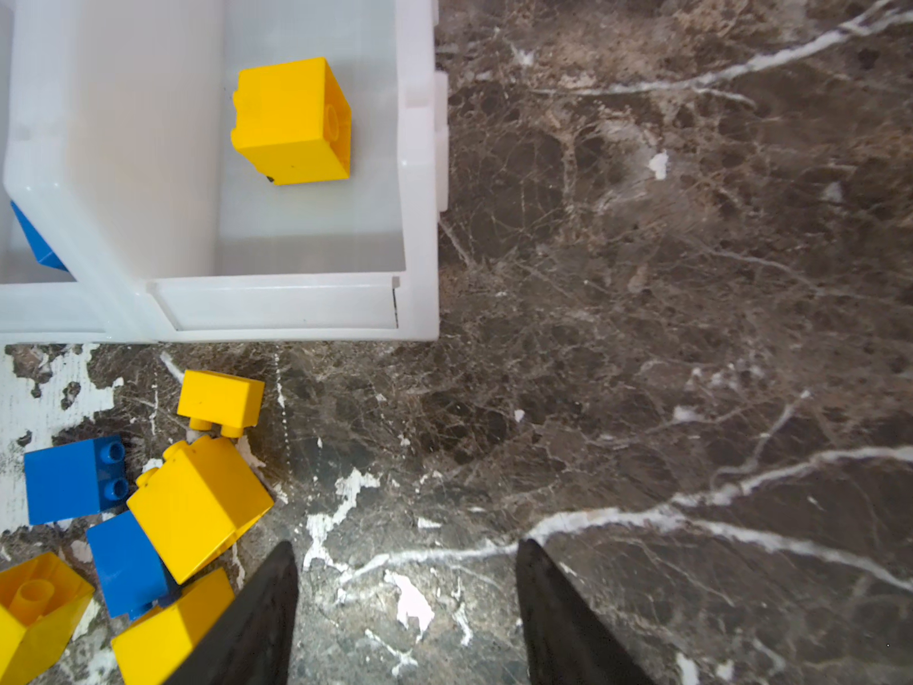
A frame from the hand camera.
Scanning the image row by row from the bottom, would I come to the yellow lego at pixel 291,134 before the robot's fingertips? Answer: No.
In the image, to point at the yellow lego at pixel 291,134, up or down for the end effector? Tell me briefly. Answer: It's up.
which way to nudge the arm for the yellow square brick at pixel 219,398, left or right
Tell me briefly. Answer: left
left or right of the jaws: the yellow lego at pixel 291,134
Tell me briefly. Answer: The answer is left.
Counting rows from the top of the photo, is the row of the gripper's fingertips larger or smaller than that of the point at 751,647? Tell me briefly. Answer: The row number is smaller for the gripper's fingertips.
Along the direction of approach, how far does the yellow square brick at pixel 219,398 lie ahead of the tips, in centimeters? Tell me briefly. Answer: Around 8.2 centimeters to go.
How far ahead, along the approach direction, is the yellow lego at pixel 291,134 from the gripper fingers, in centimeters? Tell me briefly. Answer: 11.0 centimeters ahead.
